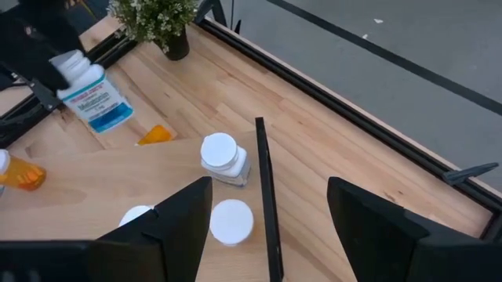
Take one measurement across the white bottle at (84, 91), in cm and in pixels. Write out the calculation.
Real span ≈ 4.9 cm
Endpoints: (67, 105), (105, 77)
Span in pixels = √((105 − 67)² + (105 − 77)²) = 47 px
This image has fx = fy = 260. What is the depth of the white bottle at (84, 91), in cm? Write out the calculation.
Distance from the camera = focal length × real span ÷ span in pixels = 260 × 4.9 ÷ 47 = 27.1 cm
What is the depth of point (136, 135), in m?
0.571
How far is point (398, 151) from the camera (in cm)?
47.9
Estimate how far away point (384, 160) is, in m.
0.477
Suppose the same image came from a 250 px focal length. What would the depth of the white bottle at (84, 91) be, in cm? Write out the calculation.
Distance from the camera = focal length × real span ÷ span in pixels = 250 × 4.9 ÷ 47 = 26.1 cm
